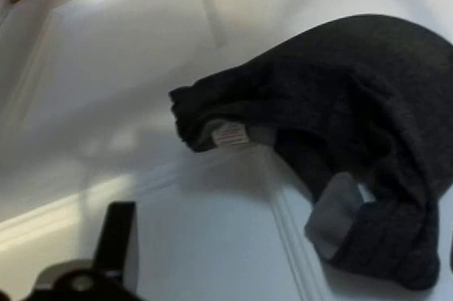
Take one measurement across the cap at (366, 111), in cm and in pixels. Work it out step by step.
Real size ≈ 13.1 cm
Opposite edges: (304, 186), (434, 32)
Size in pixels = sqrt((434 - 304)^2 + (186 - 32)^2) = 202 px
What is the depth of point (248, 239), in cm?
38.3
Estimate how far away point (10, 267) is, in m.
0.48
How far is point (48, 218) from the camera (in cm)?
49.6
